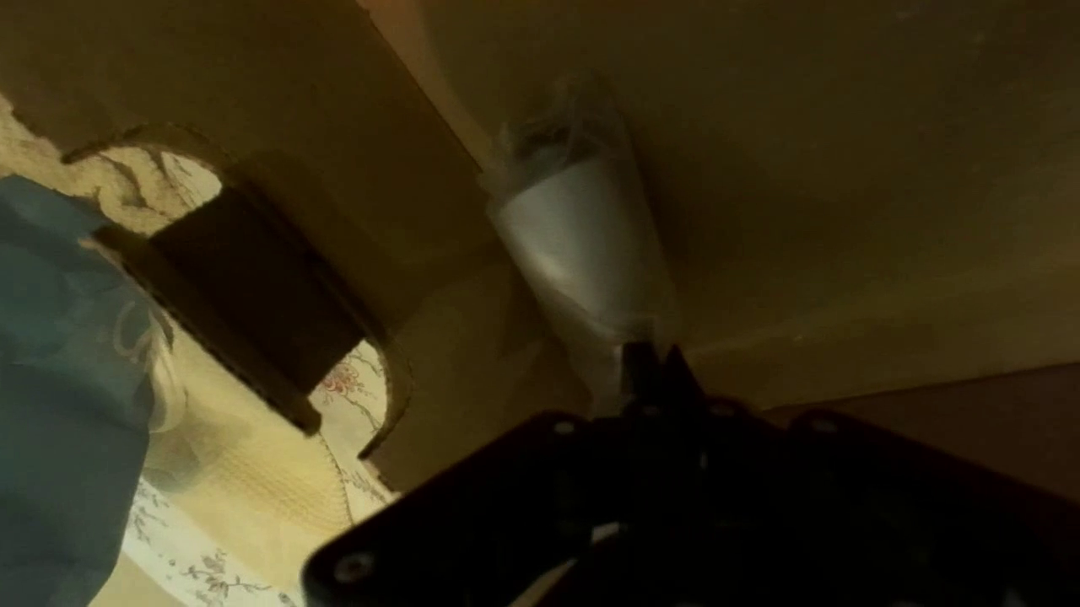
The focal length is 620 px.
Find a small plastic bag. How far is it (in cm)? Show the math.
Location: (568, 209)
Edges: (527, 281), (651, 215)
Size in pixels = √((651 − 527)² + (281 − 215)²) = 140 px
Real size ≈ 3.9 cm
Depth = focal length × real size / size in pixels = 620 × 3.9 / 140 = 17.3 cm
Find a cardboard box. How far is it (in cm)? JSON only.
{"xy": [856, 127], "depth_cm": 15.0}
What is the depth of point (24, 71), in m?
0.127
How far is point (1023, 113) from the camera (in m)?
0.133
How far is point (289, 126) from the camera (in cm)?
16.5
